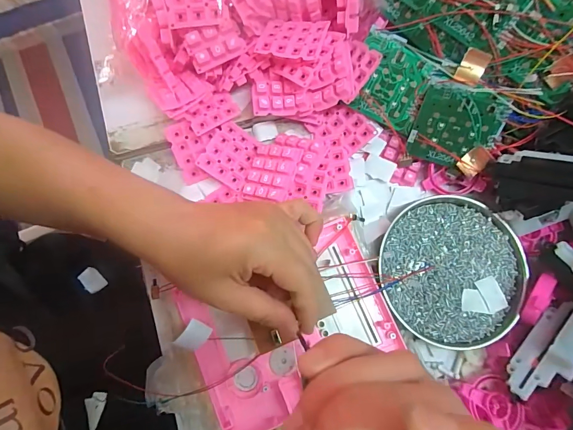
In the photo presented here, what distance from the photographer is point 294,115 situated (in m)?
0.356

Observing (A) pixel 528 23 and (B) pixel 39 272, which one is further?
(B) pixel 39 272

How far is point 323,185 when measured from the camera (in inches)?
13.31

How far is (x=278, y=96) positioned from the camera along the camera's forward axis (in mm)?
344

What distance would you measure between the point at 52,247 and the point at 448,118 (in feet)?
1.495

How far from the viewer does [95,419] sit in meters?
0.351

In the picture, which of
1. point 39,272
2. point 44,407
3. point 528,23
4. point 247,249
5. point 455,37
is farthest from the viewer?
point 39,272

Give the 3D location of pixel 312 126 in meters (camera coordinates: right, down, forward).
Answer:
(0.027, -0.093, 0.370)

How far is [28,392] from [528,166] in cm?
40.7

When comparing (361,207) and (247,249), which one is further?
(361,207)

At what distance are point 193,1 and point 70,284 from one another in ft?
1.058

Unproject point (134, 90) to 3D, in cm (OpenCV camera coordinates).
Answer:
(-16.0, -13.1, 37.3)

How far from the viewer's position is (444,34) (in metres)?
0.335

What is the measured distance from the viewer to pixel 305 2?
315mm

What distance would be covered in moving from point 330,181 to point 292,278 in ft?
0.516

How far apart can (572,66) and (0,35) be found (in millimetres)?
1474

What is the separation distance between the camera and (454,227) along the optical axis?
0.348 metres

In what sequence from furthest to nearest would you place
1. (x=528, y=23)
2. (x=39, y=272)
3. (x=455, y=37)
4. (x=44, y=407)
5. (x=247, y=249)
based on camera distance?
1. (x=39, y=272)
2. (x=455, y=37)
3. (x=528, y=23)
4. (x=44, y=407)
5. (x=247, y=249)

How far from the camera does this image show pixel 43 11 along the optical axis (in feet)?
3.659

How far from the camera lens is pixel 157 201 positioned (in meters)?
0.243

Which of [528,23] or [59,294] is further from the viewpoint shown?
[59,294]

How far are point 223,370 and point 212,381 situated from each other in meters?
0.011

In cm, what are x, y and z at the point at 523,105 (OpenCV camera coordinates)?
(20.4, -9.5, 30.6)
